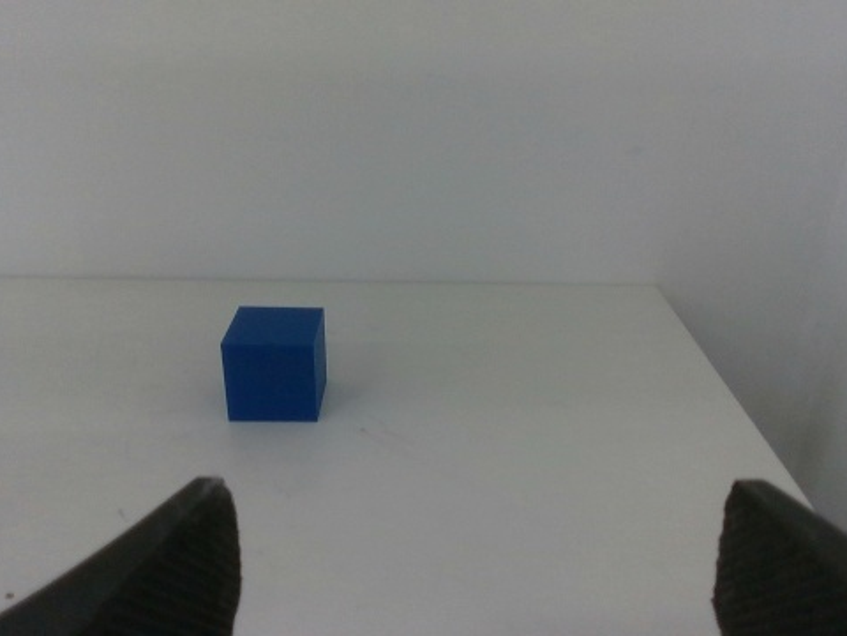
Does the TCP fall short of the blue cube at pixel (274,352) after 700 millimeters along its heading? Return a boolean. False
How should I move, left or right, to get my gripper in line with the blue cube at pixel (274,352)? Hmm, left.
